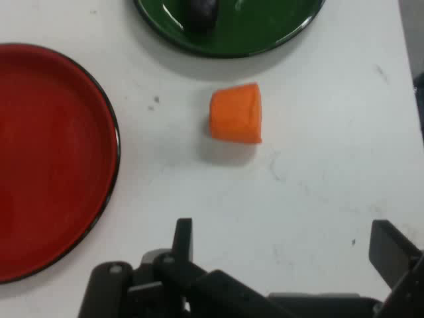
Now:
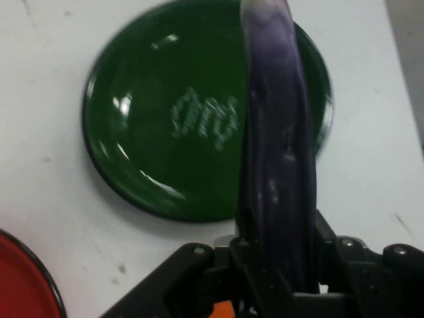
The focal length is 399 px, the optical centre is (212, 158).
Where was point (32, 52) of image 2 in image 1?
out of view
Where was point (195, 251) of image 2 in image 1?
on the gripper
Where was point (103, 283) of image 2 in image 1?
[141, 109]
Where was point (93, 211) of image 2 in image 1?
[134, 55]
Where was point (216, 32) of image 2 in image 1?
out of view
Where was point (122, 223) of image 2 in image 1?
[157, 66]
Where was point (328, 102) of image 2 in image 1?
out of view
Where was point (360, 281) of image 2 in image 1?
on the gripper
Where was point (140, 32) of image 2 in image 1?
out of view
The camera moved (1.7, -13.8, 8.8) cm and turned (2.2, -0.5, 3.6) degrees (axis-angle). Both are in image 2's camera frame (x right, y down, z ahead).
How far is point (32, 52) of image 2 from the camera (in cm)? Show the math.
In image 1: out of view, so can't triangulate
Estimated depth: about 40.8 cm
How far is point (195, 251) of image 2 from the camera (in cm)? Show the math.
In image 1: it moves with the camera, so can't triangulate
Estimated depth: about 13.2 cm
